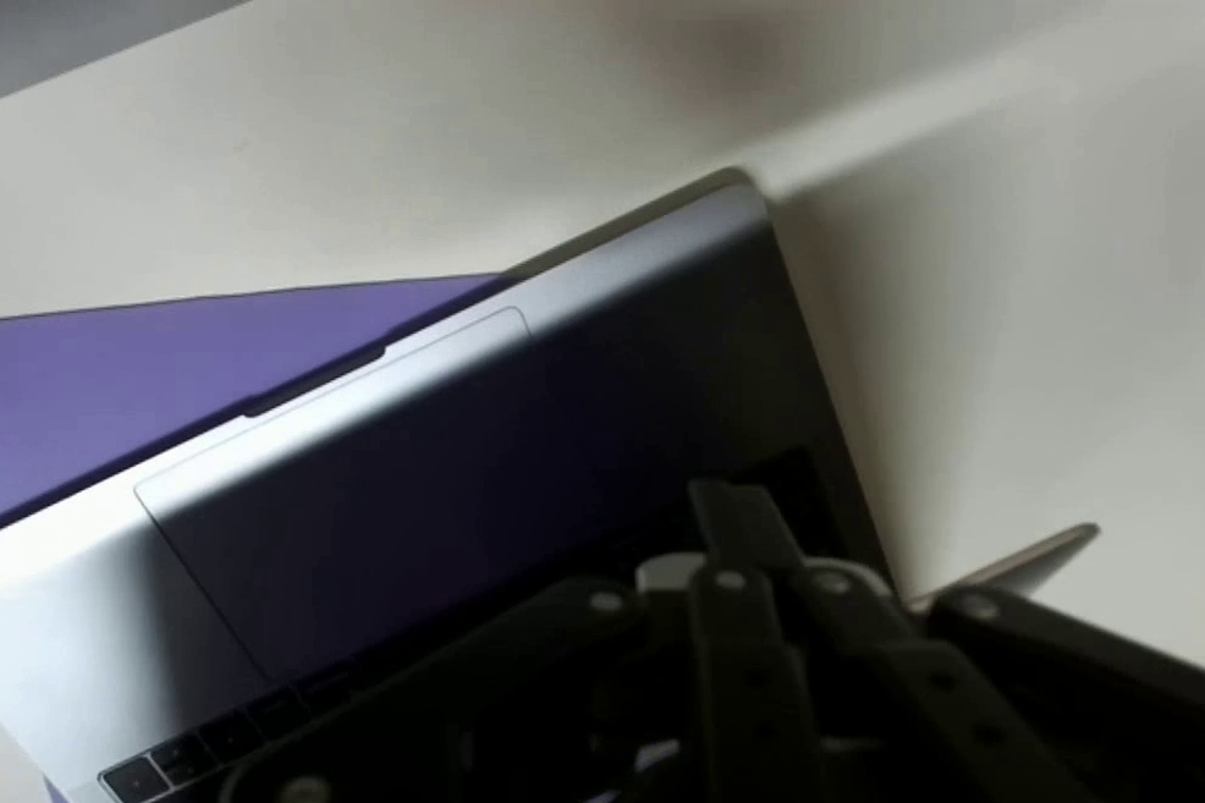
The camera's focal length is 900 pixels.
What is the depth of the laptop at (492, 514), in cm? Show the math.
Physical span ≈ 30.3 cm
Endpoints: (13, 735), (817, 365)
Span in the image = √((817 - 13)² + (735 - 365)²) = 885 px
Depth = focal length × physical span / span in the image = 900 × 30.3 / 885 = 30.8 cm
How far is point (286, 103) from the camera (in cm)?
26.2
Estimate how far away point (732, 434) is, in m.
0.310
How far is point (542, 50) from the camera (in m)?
0.268
